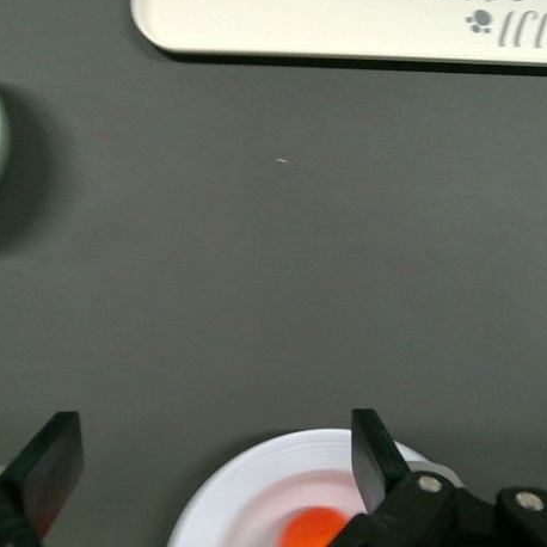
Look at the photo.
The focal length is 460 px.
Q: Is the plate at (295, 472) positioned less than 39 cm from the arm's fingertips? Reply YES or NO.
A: YES
